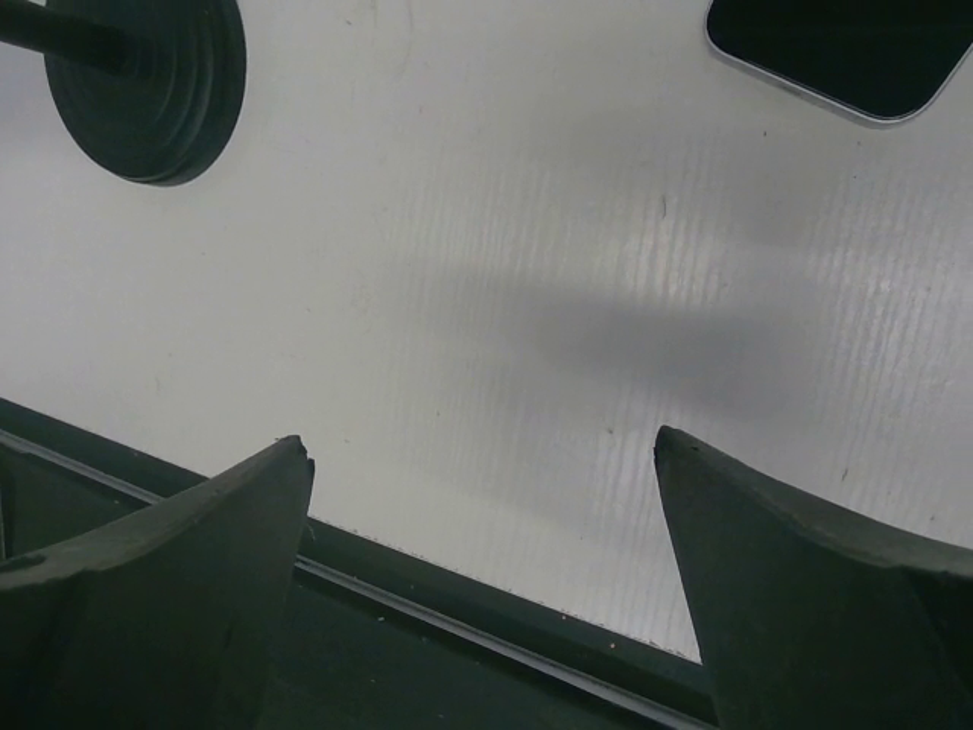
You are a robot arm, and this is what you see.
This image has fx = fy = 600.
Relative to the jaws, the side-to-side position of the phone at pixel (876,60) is 113 mm to the right.
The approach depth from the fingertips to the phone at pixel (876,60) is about 95 mm.
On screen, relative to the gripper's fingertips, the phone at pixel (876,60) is higher.
